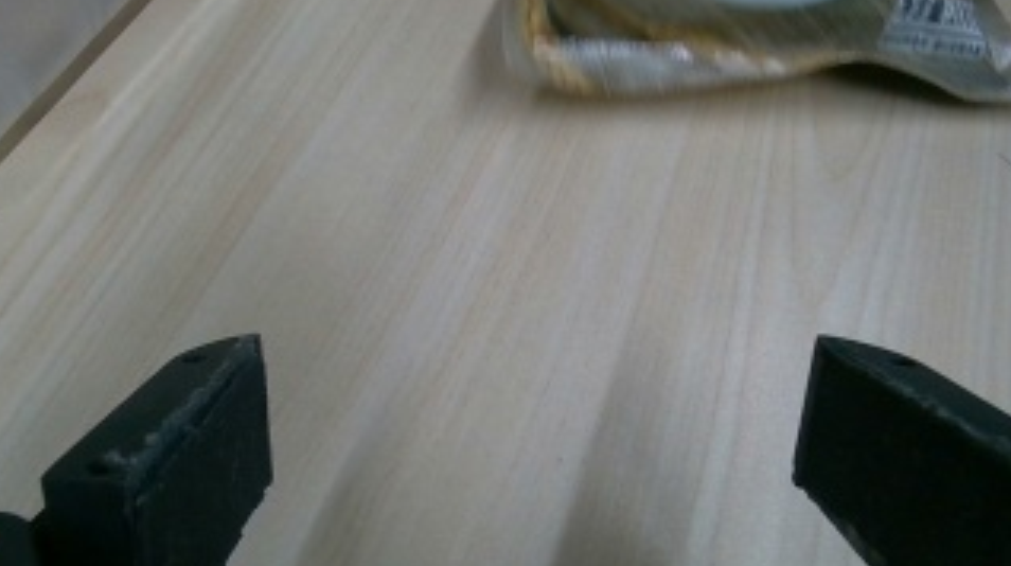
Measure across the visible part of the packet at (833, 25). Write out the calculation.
True size ≈ 13.9 cm
Endpoints: (507, 25), (1009, 25)
Size in the image = 1009 - 507 = 502 px
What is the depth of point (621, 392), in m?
0.140
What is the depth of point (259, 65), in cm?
16.8
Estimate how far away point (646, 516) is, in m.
0.130
